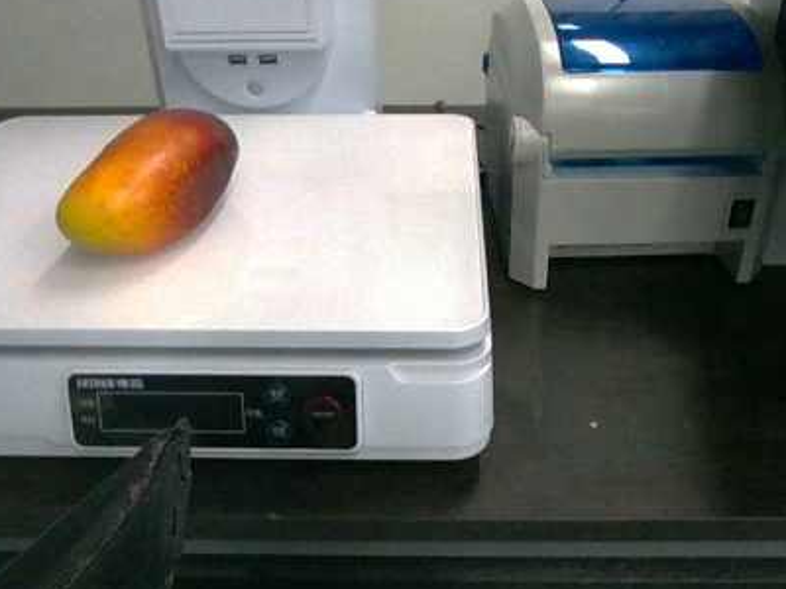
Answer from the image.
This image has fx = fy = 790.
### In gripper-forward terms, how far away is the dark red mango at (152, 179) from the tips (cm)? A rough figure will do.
27 centimeters

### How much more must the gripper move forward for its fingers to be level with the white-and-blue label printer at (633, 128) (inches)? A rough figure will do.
15 inches

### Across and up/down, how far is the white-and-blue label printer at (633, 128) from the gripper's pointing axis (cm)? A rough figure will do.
right: 11 centimeters; down: 10 centimeters

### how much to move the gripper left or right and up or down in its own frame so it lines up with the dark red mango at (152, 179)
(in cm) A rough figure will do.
left: 15 centimeters; down: 8 centimeters

